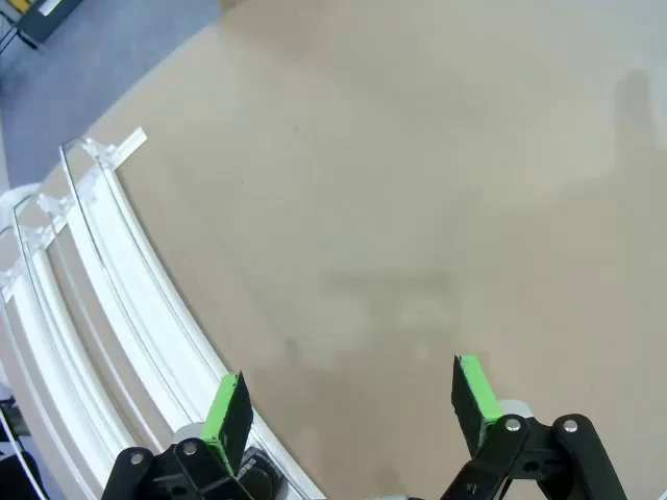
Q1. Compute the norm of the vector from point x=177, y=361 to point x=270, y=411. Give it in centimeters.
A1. 7.7 cm

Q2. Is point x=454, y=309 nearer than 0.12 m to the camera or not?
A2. no

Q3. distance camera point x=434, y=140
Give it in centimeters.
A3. 25.0 cm

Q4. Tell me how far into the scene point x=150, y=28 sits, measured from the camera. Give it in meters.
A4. 0.882 m

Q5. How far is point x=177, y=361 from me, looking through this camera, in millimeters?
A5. 250 mm

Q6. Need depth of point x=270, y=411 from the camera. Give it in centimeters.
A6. 24.2 cm

